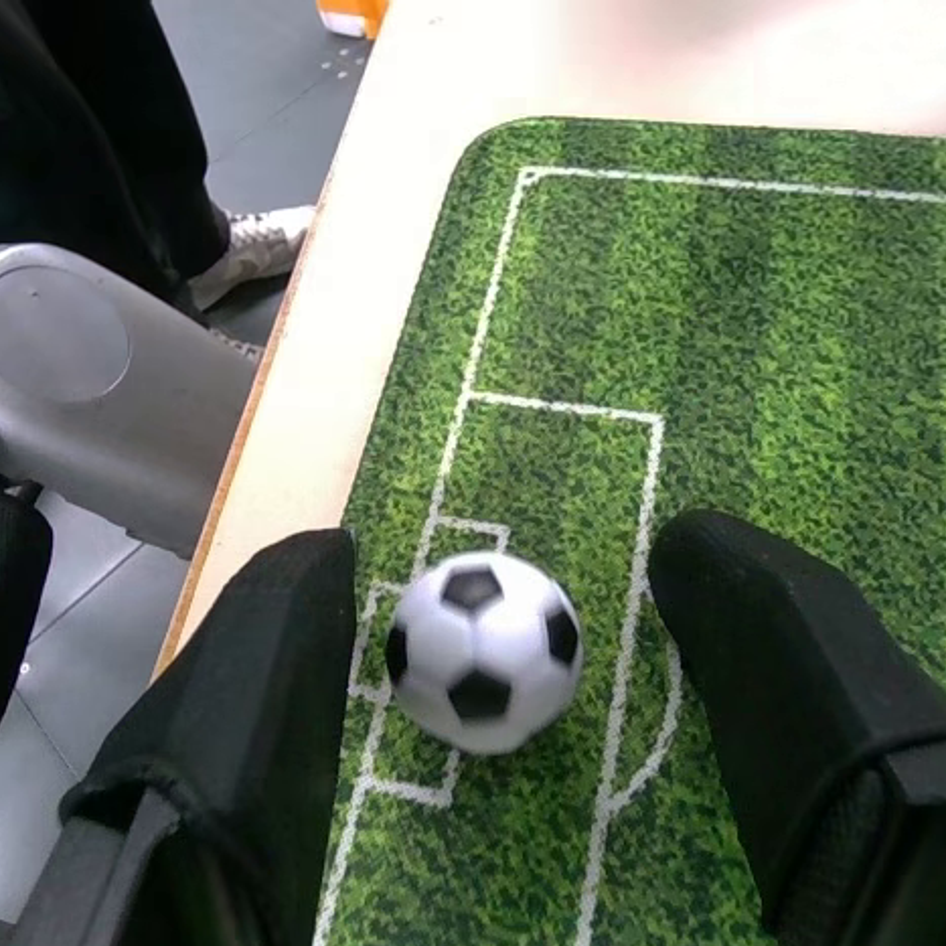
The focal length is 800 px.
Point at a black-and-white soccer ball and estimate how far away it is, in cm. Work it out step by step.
Location: (481, 651)
Opposite edges: (453, 745), (516, 557)
Apparent size = sqrt((516 - 453)^2 + (745 - 557)^2) = 198 px
True size: about 2.3 cm
Distance = focal length * true size / apparent size = 800 * 2.3 / 198 = 9.3 cm
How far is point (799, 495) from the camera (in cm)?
10.9
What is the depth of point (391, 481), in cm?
11.9
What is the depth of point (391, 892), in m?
0.093
